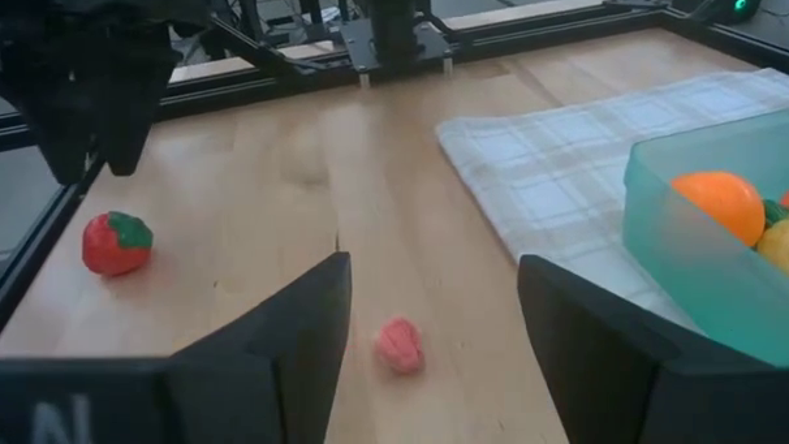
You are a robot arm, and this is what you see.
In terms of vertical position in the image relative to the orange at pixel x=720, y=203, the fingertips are further down.
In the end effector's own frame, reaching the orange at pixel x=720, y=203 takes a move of 7 in right, 1 in down and 5 in forward.
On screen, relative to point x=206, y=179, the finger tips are lower.
